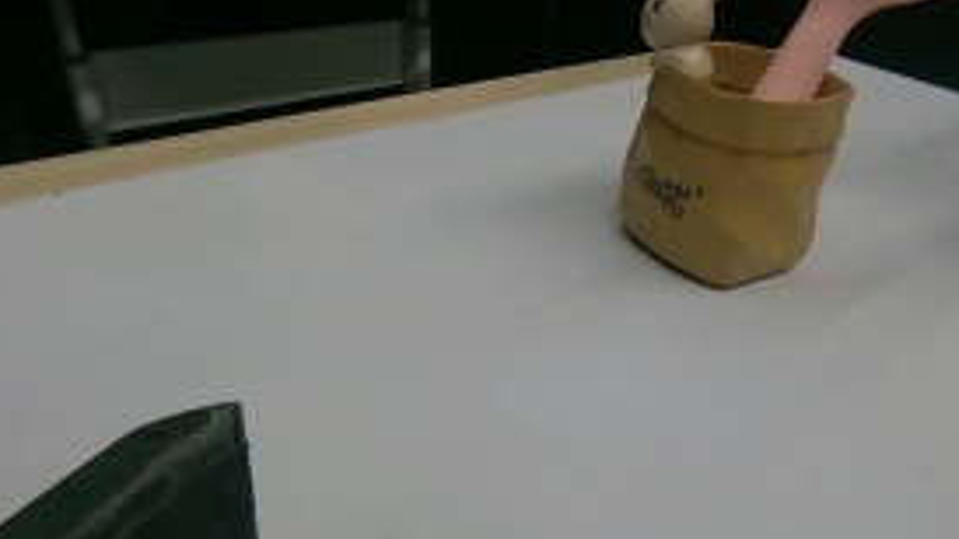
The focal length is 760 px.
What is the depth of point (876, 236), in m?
0.372
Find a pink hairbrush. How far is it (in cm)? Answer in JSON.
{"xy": [799, 61], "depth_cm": 29.1}
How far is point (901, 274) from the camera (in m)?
0.343
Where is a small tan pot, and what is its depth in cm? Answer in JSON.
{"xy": [729, 159], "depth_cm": 27.9}
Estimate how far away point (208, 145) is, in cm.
43.7
